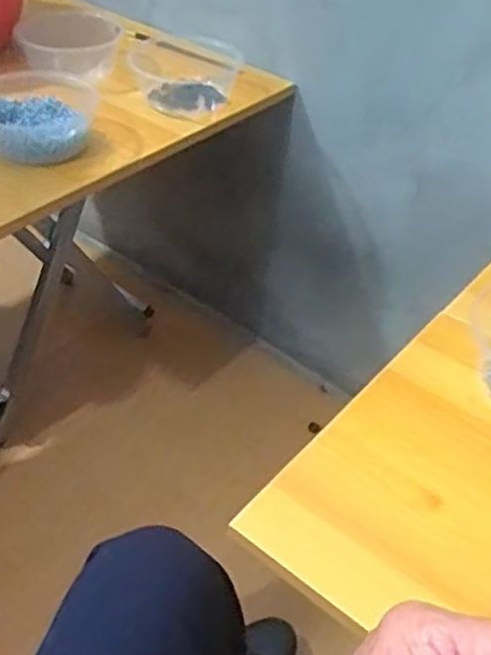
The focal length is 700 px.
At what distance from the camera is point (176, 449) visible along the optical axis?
3.542 feet

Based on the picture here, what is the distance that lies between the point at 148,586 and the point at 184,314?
0.89 metres

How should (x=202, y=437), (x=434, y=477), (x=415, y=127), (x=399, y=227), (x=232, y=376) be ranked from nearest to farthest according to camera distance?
1. (x=434, y=477)
2. (x=415, y=127)
3. (x=399, y=227)
4. (x=202, y=437)
5. (x=232, y=376)

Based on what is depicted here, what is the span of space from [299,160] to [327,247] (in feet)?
0.45

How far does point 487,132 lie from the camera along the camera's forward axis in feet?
2.69

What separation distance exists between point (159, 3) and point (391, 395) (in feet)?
2.54

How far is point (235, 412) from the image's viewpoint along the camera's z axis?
1.11 meters

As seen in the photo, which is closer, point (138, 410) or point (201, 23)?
point (201, 23)

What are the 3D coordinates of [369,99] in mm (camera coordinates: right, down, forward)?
(155, -286, 899)

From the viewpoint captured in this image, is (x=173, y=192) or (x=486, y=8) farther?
(x=173, y=192)

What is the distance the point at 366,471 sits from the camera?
487 mm

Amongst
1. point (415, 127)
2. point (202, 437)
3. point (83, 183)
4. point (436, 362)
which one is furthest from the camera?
point (202, 437)

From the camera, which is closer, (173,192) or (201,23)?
(201,23)

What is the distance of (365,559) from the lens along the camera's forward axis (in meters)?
0.44

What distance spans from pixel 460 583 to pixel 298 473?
12.2 centimetres

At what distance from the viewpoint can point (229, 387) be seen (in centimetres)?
117.0

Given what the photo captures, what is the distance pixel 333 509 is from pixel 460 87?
557mm

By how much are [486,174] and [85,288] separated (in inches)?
31.60

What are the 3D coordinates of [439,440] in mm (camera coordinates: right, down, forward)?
(141, 83, 513)

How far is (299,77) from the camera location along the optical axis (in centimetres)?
94.3

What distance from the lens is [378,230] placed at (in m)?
0.98

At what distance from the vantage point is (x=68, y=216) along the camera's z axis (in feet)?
3.20

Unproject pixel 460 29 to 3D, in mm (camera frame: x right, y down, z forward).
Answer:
(234, -324, 783)
